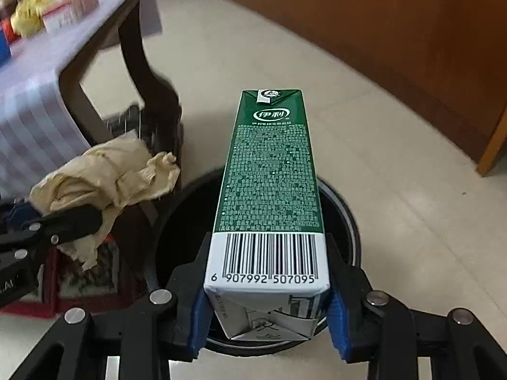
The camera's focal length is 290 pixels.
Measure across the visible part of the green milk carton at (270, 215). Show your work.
True size ≈ 3.6 cm
Endpoints: (216, 215), (321, 215)
Apparent size = 321 - 216 = 105 px
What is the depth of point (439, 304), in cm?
43.6
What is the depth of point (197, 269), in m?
0.090
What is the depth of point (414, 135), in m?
0.747
